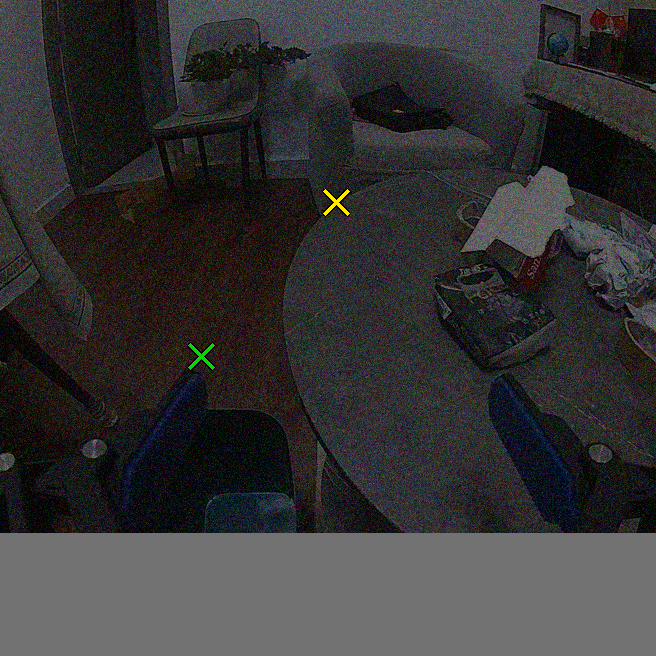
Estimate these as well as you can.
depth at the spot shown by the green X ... 86.2 centimetres.
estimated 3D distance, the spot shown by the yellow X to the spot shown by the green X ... 61.9 centimetres.
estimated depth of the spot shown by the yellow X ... 113.3 centimetres.
